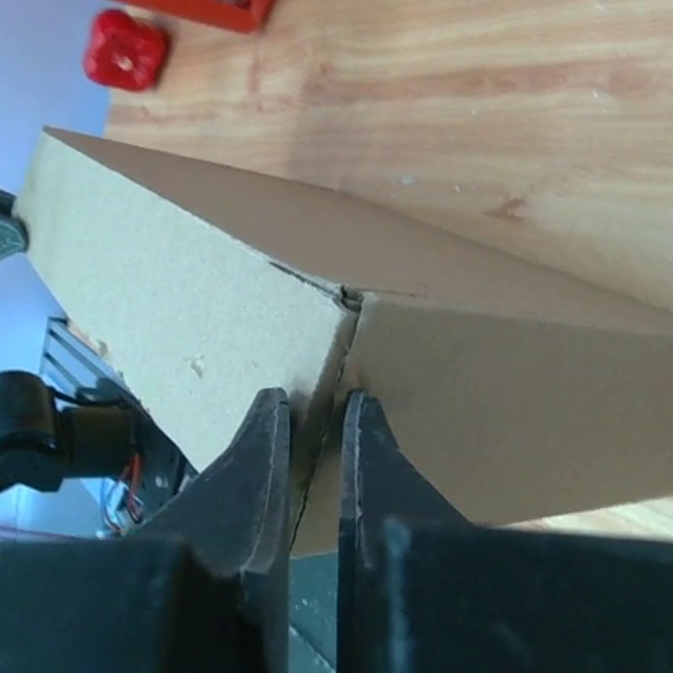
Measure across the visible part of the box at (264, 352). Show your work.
Real size ≈ 25.9 cm
Edges: (37, 269), (655, 496)
Apparent size = √((655 − 37)² + (496 − 269)²) = 658 px
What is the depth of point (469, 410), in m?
0.163
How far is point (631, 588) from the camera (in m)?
0.032
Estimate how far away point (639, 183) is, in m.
0.283
